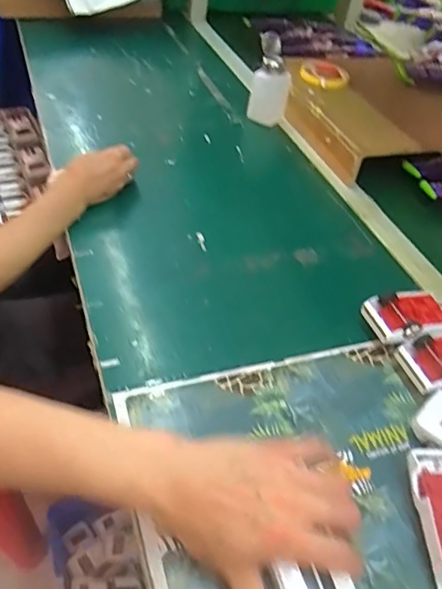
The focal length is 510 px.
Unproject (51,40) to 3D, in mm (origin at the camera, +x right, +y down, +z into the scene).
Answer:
(-366, -548, 1099)

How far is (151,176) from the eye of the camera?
752 mm

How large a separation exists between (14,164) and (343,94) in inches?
28.17

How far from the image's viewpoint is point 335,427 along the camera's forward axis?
18.90 inches

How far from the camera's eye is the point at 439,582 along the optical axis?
1.251 feet

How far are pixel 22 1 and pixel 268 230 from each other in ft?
2.765

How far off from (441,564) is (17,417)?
323mm

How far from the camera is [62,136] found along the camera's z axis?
786 mm

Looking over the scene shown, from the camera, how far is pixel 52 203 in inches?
23.61

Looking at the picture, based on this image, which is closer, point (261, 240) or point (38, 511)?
point (261, 240)

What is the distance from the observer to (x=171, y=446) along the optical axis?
1.201 feet

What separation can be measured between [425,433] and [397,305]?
0.157m

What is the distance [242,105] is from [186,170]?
0.256 metres

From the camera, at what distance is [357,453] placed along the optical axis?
1.520 ft

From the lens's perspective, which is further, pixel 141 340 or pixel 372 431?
pixel 141 340

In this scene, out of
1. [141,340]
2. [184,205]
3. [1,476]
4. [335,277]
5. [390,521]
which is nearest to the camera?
[1,476]

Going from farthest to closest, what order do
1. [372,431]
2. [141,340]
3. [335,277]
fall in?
[335,277] → [141,340] → [372,431]

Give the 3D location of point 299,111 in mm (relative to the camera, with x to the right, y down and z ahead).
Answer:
(133, -310, 867)

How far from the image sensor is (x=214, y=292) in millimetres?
596

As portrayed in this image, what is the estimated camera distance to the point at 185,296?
1.926ft

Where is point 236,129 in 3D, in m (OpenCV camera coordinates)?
(0.028, -0.291, 0.904)

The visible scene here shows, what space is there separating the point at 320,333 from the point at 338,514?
227 millimetres

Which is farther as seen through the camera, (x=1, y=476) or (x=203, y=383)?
(x=203, y=383)
